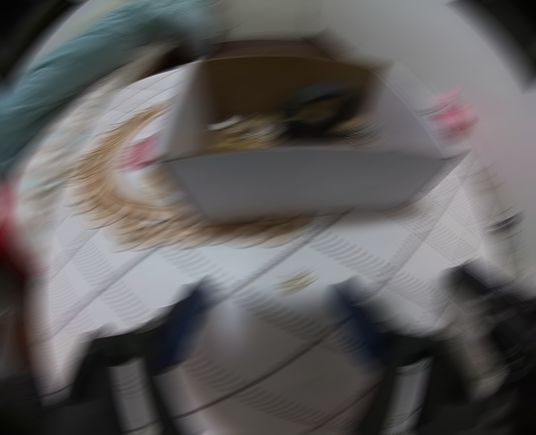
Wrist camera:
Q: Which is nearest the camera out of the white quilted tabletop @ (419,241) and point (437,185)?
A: the white quilted tabletop @ (419,241)
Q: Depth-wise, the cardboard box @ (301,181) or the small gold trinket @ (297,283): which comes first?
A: the cardboard box
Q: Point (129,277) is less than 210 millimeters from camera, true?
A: yes
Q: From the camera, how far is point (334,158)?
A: 88 millimeters
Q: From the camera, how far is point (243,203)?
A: 121 millimeters
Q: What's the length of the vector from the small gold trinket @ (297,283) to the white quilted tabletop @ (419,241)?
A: 110 millimeters
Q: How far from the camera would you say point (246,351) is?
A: 110 millimeters
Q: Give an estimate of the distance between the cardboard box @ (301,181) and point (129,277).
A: 138 millimeters
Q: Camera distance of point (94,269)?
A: 125 millimeters
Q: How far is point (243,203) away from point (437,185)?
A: 201 millimeters
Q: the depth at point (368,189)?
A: 119 millimeters
